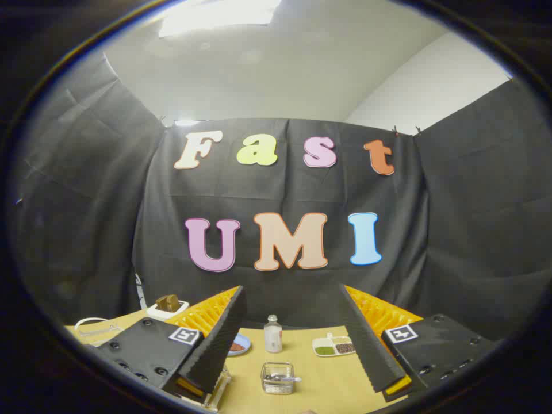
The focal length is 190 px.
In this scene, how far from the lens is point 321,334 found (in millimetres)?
612

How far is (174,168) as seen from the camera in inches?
41.50

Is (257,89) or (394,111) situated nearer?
(394,111)

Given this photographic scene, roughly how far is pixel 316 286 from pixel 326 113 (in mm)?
2740

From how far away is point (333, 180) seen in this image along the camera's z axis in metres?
0.99

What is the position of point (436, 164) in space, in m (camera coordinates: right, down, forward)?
(0.995, -0.327, 0.841)

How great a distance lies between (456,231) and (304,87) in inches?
96.95

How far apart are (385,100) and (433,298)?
2.25 meters

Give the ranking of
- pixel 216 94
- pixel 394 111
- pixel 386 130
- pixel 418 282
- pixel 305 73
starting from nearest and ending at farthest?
pixel 418 282 < pixel 386 130 < pixel 394 111 < pixel 305 73 < pixel 216 94

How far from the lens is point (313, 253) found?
2.801 ft

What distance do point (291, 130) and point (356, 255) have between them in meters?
0.94

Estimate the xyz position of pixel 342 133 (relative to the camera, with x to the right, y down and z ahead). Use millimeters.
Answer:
(432, -568, 1114)

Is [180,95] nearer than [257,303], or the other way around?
[257,303]

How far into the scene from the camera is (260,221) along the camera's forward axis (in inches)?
36.20

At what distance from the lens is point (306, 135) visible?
1.10m

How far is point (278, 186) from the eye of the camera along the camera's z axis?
0.98 m

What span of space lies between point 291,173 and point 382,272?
769 millimetres

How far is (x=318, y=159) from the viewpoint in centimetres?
103.6

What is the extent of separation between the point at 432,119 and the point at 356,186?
0.98m

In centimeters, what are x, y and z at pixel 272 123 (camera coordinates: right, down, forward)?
(-3.4, -63.9, 114.4)

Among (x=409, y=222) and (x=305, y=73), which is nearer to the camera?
(x=409, y=222)

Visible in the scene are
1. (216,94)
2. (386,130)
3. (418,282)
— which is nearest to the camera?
(418,282)

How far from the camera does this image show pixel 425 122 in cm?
98.2
